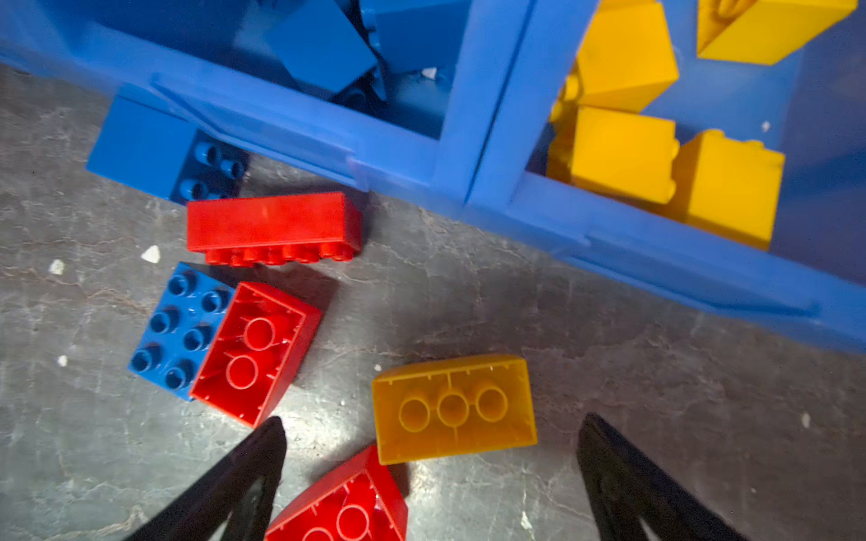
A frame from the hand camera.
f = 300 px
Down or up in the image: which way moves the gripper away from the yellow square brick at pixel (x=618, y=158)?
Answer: down
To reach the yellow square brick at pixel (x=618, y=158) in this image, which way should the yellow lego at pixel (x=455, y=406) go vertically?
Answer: up
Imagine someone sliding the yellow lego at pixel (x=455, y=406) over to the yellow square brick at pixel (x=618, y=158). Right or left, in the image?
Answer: right
